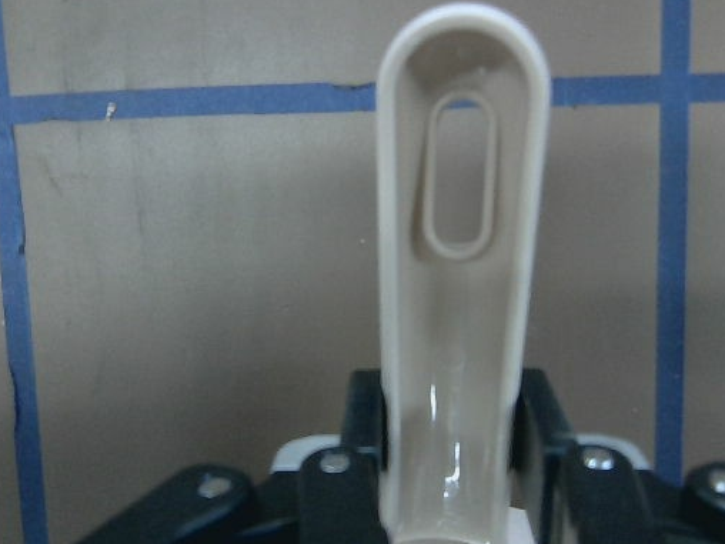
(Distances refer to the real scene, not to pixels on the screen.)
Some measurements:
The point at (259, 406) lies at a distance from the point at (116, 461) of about 5.7 centimeters.
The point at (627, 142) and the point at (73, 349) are 21.0 centimeters apart.
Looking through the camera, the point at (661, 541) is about 8.3 centimeters away.
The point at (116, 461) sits 24.7 centimeters from the camera.
